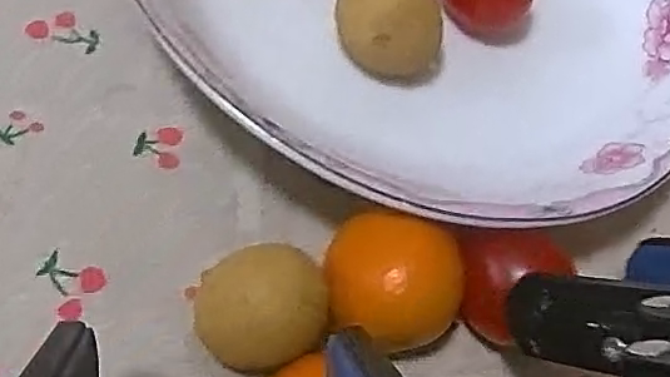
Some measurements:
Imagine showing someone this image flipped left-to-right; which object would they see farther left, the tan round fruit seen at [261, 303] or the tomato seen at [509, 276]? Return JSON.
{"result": "the tomato"}
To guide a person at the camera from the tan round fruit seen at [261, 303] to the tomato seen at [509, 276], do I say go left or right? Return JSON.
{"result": "right"}
